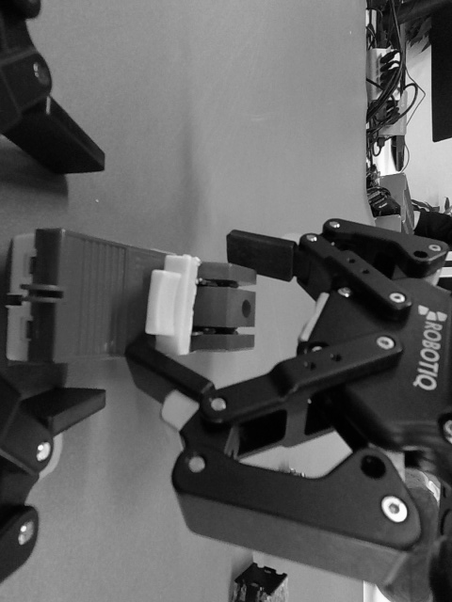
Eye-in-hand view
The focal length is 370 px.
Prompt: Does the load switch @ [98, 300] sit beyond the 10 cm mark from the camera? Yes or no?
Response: yes

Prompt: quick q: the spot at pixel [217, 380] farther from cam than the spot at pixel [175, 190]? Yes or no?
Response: yes

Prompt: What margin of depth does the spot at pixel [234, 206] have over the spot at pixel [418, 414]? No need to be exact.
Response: about 16 cm

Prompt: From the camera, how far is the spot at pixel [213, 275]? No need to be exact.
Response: about 17 cm

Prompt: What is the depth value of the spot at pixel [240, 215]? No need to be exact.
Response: about 27 cm

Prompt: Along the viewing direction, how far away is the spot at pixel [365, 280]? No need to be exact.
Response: about 14 cm

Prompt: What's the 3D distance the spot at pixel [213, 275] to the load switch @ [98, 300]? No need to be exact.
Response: about 6 cm

